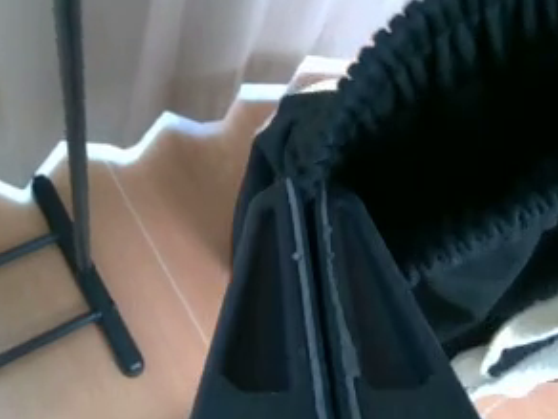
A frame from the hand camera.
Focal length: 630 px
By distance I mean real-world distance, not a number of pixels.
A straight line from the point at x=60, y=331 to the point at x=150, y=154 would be forty-four centimetres long.
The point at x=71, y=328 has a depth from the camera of one hundred thirteen centimetres.
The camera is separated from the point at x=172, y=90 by one hundred thirty centimetres.
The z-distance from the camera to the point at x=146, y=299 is one hundred twenty centimetres.
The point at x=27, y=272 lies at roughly one hundred seventeen centimetres from the camera.
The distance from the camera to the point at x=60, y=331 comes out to one hundred twelve centimetres.
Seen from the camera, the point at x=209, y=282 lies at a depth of one hundred twenty-six centimetres.
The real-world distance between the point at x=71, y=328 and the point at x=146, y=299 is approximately fifteen centimetres.
